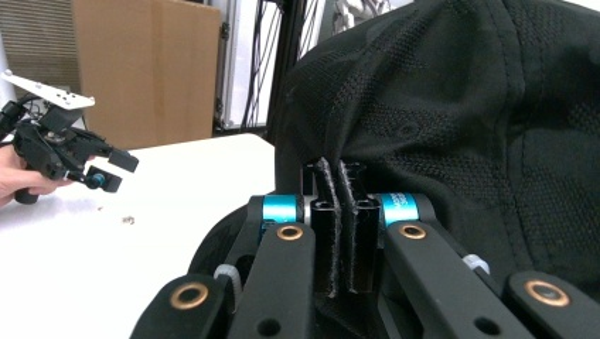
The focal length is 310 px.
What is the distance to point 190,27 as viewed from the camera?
182.1 centimetres

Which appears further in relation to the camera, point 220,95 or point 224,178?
point 220,95

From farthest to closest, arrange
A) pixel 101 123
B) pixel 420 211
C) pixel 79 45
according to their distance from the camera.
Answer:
pixel 101 123
pixel 79 45
pixel 420 211

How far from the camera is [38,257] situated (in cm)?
36.8

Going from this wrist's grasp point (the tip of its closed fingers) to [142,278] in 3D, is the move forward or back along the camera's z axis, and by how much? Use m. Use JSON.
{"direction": "forward", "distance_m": 0.254}

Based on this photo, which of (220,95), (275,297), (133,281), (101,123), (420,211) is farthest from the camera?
(220,95)

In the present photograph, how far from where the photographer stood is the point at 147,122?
6.149 feet

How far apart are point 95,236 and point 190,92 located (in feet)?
5.668

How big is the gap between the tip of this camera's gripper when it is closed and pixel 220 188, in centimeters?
48.7

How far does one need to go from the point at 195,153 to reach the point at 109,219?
267 mm

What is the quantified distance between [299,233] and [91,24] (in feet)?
6.216

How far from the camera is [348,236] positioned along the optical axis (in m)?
0.085

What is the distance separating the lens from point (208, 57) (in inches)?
77.62

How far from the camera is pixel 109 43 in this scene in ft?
5.178

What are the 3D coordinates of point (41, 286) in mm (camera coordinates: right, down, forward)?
(-284, 129, 336)

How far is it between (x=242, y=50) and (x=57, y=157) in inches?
73.73

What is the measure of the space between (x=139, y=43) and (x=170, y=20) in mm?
219

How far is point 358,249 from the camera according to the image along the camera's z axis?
0.084m

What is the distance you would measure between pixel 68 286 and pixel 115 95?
64.67 inches

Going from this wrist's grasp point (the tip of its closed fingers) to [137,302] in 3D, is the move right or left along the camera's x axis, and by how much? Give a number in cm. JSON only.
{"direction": "left", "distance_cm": 18.7}

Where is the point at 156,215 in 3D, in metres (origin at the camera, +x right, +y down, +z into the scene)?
(-0.221, 0.072, 0.474)

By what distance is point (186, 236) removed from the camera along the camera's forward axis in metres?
0.445

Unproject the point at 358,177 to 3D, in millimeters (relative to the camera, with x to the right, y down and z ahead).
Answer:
(18, 2, 94)

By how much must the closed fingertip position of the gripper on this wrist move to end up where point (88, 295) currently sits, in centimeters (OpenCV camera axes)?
(-24.0, 13.3, 22.2)

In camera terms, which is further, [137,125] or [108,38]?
[137,125]

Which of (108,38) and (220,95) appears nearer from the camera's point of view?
(108,38)

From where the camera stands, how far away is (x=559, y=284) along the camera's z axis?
0.179 feet
